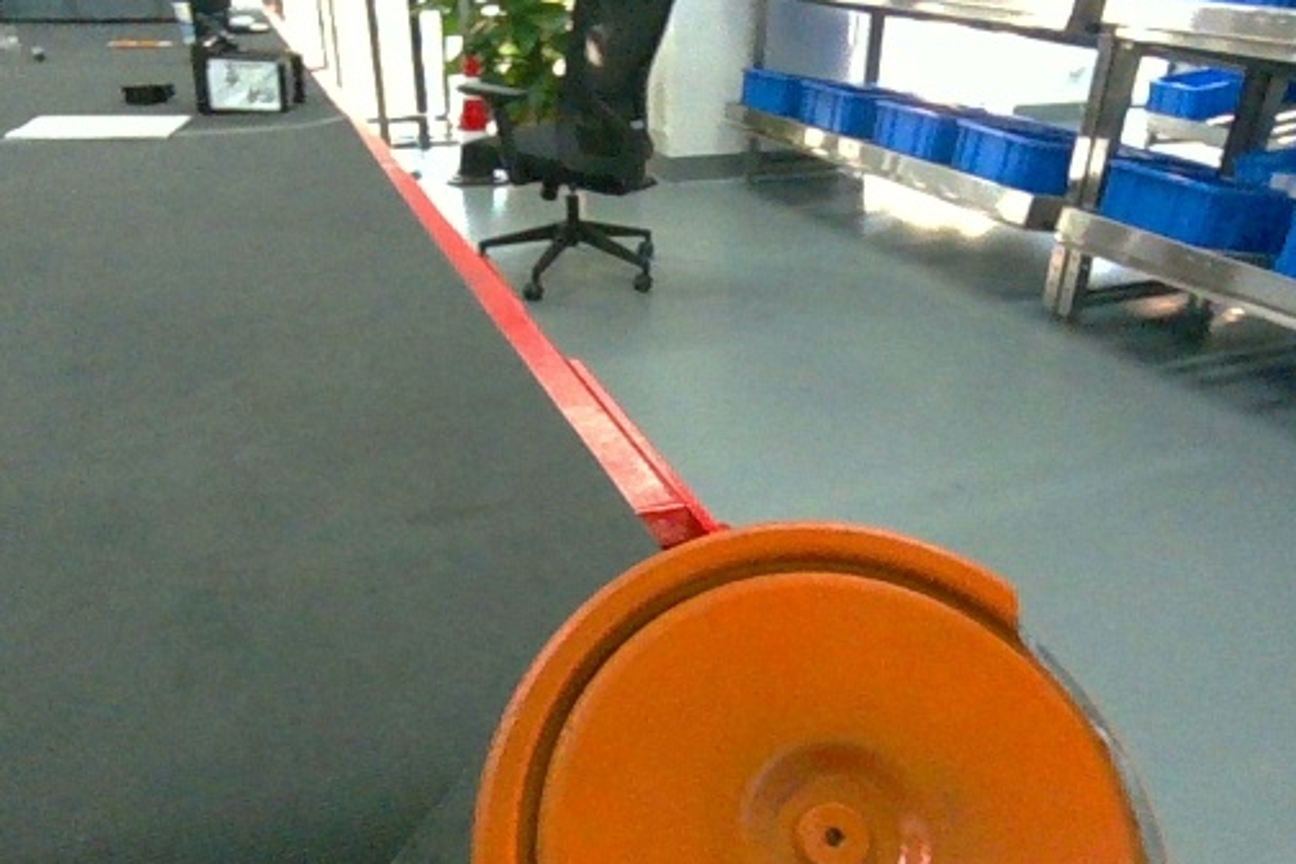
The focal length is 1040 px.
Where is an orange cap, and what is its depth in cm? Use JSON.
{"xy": [813, 857], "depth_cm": 6.5}
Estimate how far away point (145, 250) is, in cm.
97.4
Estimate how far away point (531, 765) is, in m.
0.068
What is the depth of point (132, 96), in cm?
162.0
